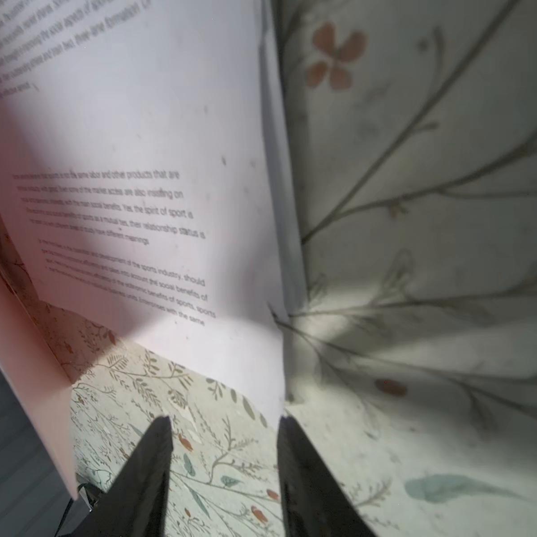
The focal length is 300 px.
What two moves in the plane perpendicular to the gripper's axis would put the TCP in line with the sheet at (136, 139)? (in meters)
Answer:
0.029 metres left / 0.076 metres up.
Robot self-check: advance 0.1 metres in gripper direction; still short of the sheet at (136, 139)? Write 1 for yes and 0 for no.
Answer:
0
